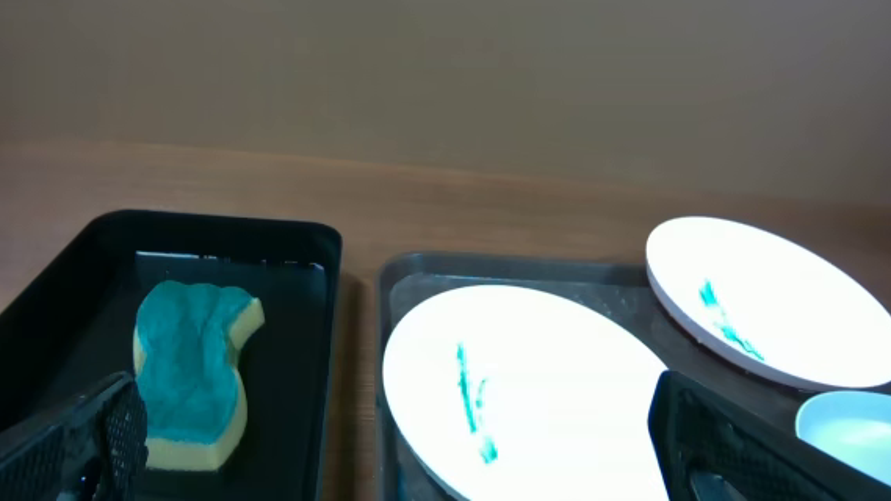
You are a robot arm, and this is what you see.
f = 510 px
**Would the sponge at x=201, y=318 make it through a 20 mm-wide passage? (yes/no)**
no

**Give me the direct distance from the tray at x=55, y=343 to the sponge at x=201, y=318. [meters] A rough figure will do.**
0.10

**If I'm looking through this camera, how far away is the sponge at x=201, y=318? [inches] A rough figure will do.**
12

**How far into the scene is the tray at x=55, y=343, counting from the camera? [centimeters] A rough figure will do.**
32

